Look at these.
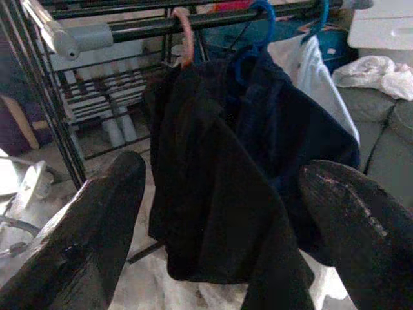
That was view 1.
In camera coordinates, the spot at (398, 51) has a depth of 31.1 inches.
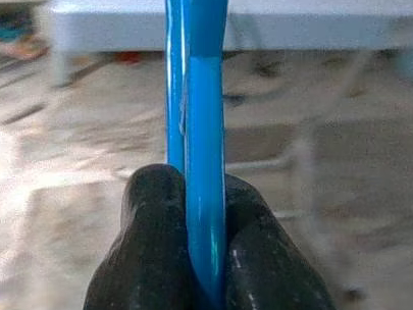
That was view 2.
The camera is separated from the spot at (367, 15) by 20.3 inches.
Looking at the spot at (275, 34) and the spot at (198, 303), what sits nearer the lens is the spot at (198, 303).
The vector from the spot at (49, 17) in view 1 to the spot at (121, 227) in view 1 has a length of 10.2 inches.
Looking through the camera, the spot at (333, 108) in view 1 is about 16.6 inches away.
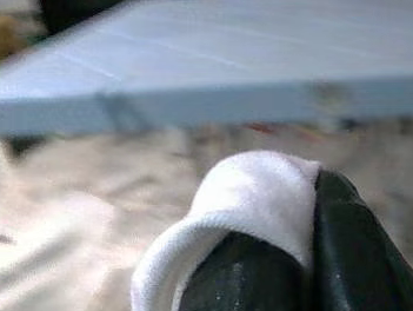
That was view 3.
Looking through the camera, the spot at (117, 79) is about 22.0 inches away.
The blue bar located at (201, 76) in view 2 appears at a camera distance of 3.0 inches.
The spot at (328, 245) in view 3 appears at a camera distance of 2.5 inches.
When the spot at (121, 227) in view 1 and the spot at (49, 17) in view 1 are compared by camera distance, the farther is the spot at (49, 17) in view 1.
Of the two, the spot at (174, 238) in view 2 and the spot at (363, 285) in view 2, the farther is the spot at (363, 285) in view 2.
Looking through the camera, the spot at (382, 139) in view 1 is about 30.6 inches away.
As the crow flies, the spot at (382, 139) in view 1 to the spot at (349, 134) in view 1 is 21.7 inches.
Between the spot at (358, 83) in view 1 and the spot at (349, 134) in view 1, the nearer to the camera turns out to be the spot at (349, 134) in view 1.
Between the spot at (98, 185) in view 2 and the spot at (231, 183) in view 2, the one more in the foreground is the spot at (231, 183) in view 2.
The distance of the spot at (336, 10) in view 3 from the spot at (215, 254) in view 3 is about 34.8 inches.
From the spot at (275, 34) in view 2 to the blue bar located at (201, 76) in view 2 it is 17.0 inches.
